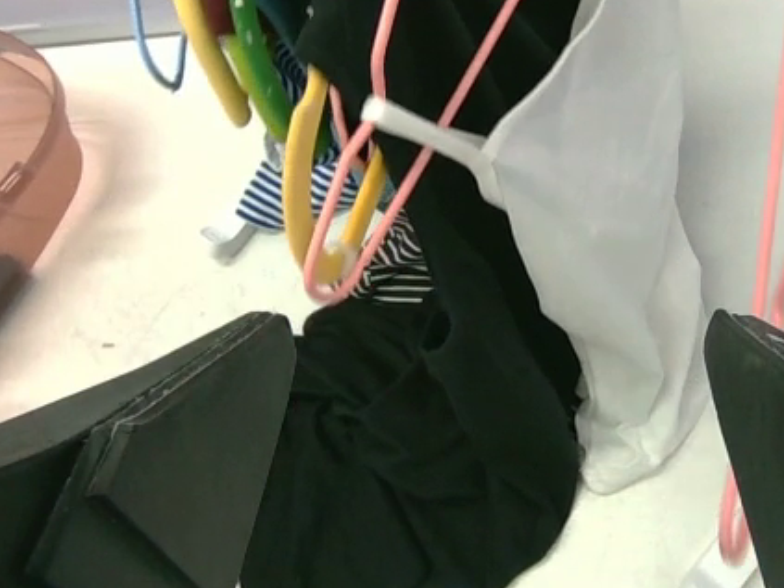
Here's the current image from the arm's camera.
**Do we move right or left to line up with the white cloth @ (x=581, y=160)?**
Right for the white cloth @ (x=581, y=160).

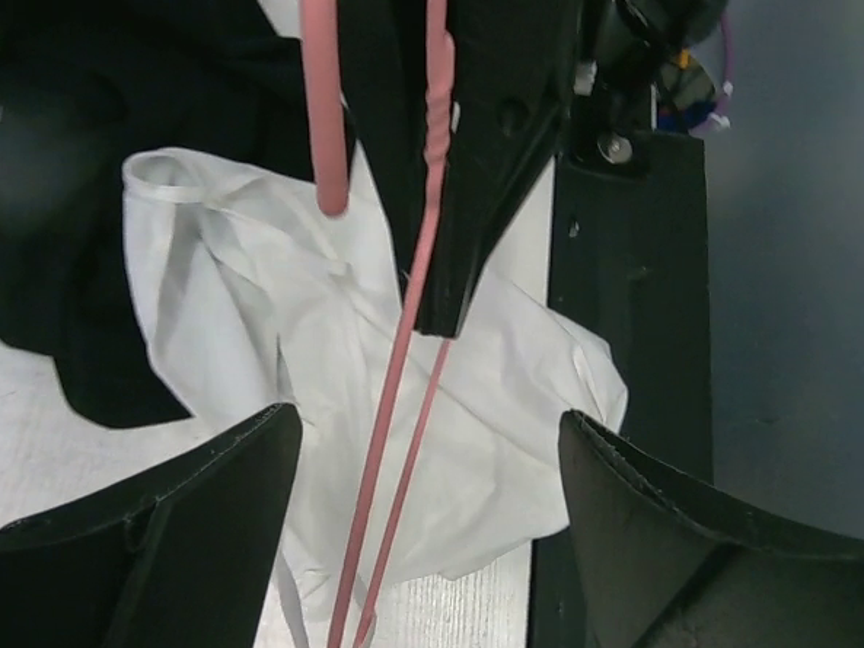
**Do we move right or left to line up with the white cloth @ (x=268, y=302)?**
Left for the white cloth @ (x=268, y=302).

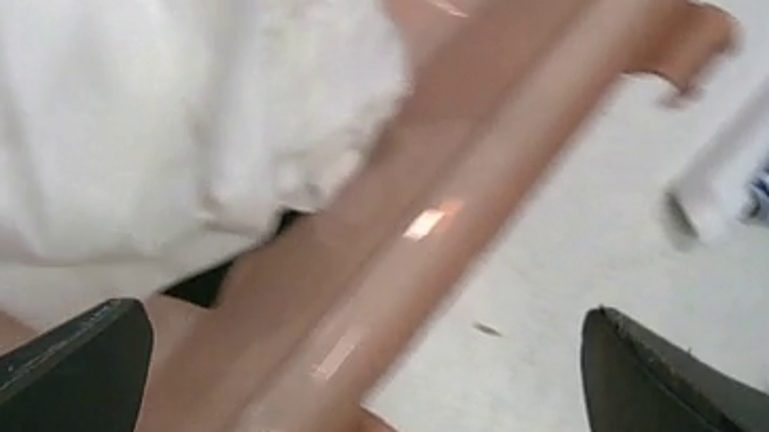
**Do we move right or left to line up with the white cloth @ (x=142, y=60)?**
Left for the white cloth @ (x=142, y=60).

